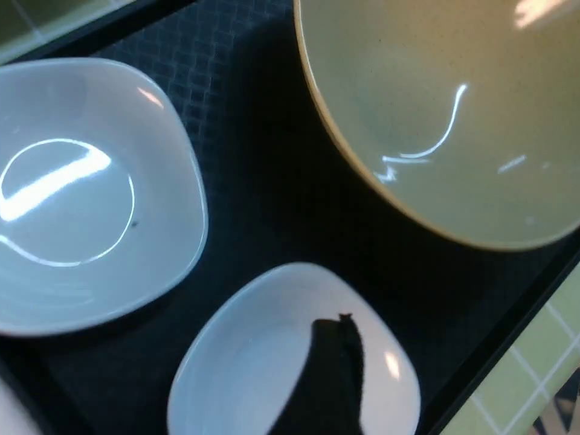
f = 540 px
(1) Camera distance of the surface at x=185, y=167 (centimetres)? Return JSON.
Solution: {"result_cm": 28.5}
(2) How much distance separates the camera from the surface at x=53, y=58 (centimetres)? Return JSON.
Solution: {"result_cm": 28.7}
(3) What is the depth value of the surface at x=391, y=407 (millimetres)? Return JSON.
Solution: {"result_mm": 297}
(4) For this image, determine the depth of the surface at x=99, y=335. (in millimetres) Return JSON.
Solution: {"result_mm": 265}
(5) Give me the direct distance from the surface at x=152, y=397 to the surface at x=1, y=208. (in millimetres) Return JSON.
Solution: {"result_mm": 117}
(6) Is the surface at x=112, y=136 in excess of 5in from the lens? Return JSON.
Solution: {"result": true}
